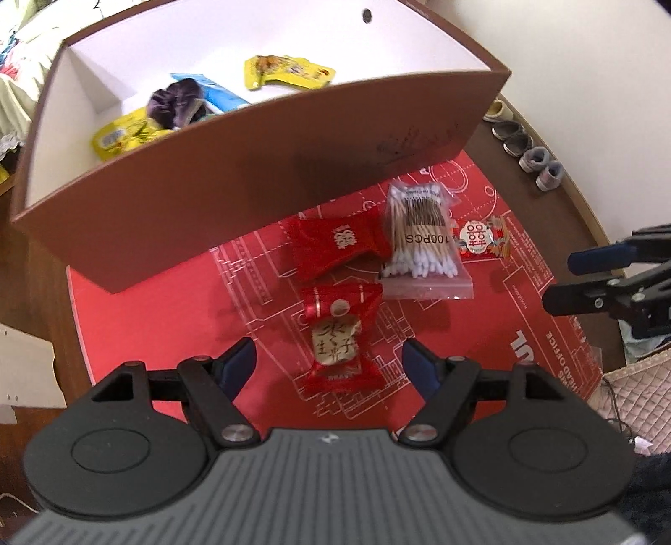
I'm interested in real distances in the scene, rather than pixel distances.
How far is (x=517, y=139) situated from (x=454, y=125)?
1.485 m

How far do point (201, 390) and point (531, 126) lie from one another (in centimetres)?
190.6

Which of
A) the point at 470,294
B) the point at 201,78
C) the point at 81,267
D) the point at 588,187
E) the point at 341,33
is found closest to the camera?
the point at 81,267

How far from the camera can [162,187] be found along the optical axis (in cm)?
13.7

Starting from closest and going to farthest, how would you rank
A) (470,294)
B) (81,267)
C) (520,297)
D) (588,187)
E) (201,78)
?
(81,267), (470,294), (520,297), (201,78), (588,187)

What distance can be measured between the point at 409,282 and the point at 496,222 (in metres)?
0.102

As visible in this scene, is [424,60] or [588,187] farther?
[588,187]

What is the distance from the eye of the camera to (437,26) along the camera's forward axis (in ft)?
0.706

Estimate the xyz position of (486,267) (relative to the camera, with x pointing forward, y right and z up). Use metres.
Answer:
(0.251, 0.132, 0.004)

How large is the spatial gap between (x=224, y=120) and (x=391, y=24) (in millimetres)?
270

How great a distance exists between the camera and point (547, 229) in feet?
3.969

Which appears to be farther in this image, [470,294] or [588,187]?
[588,187]

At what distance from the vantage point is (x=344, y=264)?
23.2cm

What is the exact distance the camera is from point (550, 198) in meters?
1.286

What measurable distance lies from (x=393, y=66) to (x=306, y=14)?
12.9 cm

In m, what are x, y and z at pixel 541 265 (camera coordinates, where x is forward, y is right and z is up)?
(0.263, 0.205, 0.006)

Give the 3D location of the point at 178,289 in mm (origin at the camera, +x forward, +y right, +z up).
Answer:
(210, -115, -12)

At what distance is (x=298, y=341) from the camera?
8.25 inches

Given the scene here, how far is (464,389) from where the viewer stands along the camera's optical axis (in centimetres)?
7.8

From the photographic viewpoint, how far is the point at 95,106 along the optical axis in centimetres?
24.4

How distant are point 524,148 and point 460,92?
5.011 ft

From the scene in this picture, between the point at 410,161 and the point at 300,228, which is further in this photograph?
the point at 410,161

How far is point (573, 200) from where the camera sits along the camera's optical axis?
1304 mm
